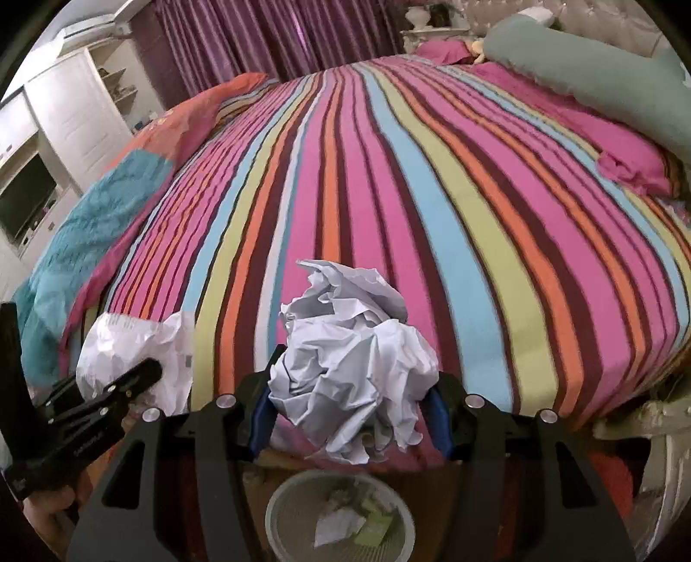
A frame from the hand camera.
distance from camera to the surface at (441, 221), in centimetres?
Around 22.8 centimetres.
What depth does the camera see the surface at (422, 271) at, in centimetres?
It's about 20.3 centimetres away.
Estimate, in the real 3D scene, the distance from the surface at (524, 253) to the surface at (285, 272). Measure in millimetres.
Best guess: 213 millimetres.
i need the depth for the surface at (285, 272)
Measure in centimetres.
About 24.2 centimetres from the camera.
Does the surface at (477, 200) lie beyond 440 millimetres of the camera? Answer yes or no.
No.
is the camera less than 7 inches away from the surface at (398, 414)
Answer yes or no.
Yes.
